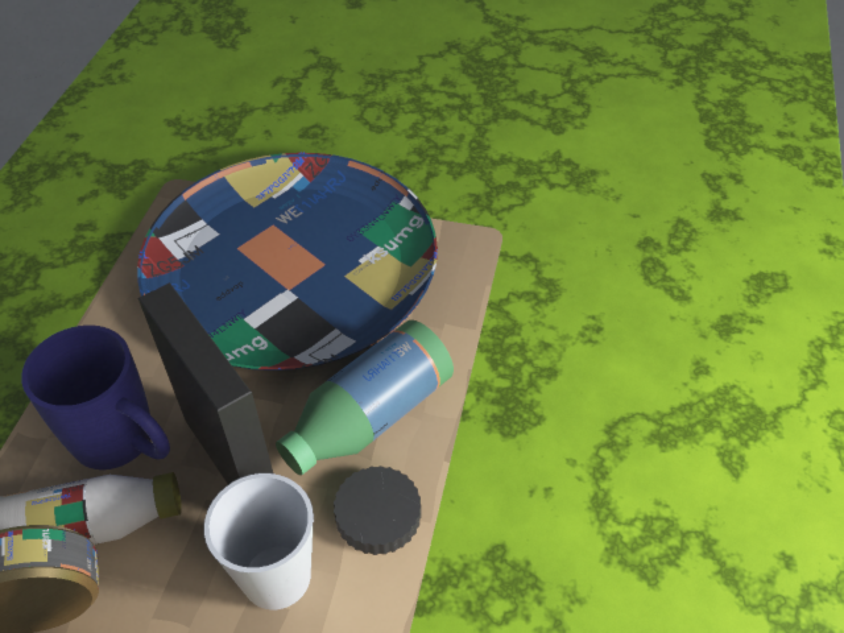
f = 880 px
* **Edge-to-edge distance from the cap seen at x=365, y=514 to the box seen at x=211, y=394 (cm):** 3.8
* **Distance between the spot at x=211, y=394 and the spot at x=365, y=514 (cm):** 15.6
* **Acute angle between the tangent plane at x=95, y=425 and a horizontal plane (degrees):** 88
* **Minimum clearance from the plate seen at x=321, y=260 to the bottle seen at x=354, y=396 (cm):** 1.1
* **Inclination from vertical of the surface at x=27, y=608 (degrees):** 0
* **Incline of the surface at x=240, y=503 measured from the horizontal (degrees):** 83
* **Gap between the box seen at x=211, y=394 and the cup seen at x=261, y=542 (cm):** 0.9
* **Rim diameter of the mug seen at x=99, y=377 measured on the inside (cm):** 6.6
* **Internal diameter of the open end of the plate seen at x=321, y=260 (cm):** 25.5
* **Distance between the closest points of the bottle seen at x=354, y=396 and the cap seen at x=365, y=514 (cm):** 1.2
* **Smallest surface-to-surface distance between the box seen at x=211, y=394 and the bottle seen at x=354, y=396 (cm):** 1.7
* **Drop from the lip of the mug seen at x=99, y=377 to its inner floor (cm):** 8.6
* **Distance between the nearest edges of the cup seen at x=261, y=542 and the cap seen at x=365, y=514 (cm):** 2.6
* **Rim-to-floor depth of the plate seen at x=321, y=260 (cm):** 1.8
